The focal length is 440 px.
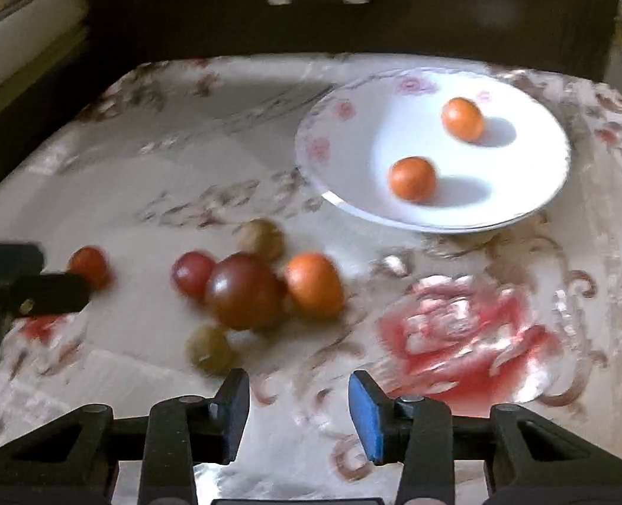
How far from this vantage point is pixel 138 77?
46.1 cm

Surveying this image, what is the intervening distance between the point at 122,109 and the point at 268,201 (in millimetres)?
242

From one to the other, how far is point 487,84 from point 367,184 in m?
0.138

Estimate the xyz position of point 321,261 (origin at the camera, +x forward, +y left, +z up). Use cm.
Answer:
(22.6, -0.5, -0.4)

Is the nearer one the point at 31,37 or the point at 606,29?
the point at 606,29

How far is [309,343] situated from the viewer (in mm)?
232

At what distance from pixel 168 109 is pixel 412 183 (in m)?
0.274

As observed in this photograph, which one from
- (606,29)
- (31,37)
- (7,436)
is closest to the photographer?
(7,436)

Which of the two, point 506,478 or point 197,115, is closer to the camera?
point 506,478

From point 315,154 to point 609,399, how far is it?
9.27 inches

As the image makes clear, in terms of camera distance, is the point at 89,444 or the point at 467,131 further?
the point at 467,131

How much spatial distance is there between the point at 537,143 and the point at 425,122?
0.091m

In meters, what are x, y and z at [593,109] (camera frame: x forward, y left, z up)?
(0.326, -0.258, 0.134)

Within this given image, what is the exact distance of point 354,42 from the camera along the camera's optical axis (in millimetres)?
392

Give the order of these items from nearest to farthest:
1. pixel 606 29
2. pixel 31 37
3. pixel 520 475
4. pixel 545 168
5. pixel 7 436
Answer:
pixel 520 475 → pixel 7 436 → pixel 545 168 → pixel 606 29 → pixel 31 37

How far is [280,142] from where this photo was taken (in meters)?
0.351

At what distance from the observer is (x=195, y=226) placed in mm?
303

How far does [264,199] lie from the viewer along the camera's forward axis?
311mm

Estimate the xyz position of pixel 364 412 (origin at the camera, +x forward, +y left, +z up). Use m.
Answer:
(0.111, -0.014, -0.042)

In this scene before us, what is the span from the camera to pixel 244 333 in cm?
24.1

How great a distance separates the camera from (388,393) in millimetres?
206

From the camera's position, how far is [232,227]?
0.298m

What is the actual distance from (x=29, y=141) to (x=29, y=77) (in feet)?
0.270
